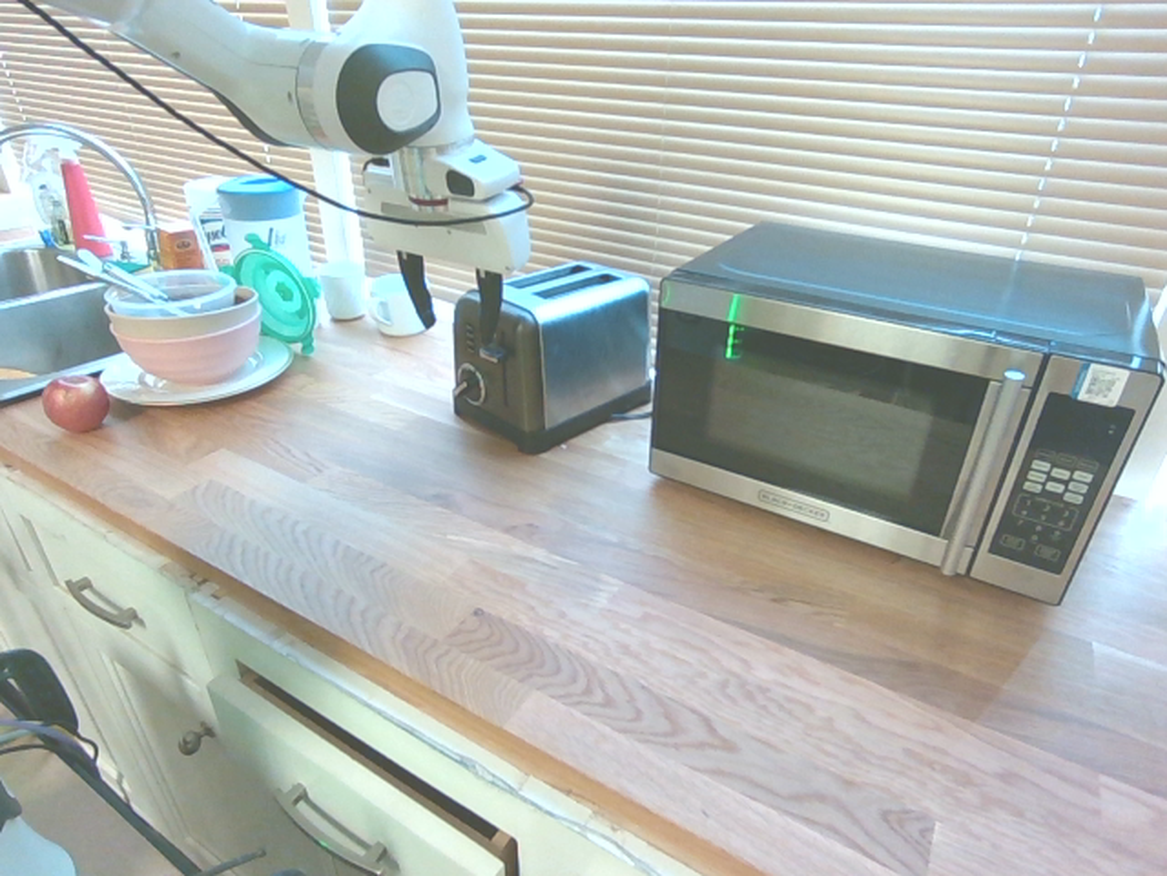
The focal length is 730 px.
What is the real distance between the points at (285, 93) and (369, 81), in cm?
8.2
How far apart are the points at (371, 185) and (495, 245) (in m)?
0.16
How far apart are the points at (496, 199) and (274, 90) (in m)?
0.21
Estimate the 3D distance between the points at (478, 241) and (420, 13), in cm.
20.4
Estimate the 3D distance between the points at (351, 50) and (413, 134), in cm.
7.8
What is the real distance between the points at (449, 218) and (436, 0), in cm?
19.2
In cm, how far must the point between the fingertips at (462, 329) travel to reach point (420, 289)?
6.5
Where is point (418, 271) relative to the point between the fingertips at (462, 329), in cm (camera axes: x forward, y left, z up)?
-3.1, 4.4, 6.1
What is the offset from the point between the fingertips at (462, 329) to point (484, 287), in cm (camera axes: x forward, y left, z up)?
-6.9, -3.5, 3.5
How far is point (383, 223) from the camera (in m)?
0.80
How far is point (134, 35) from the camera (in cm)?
51.6
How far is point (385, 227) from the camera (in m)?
0.80
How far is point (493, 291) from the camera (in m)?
0.78
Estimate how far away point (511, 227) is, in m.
0.71
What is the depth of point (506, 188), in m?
0.72
